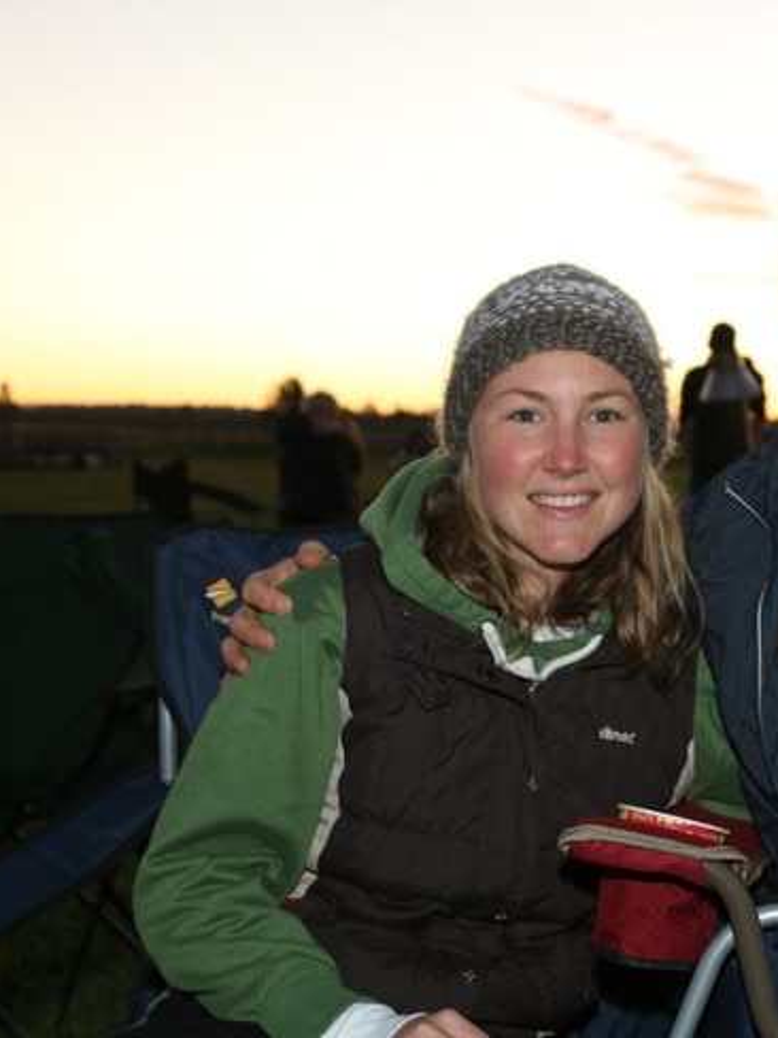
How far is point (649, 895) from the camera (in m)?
2.12
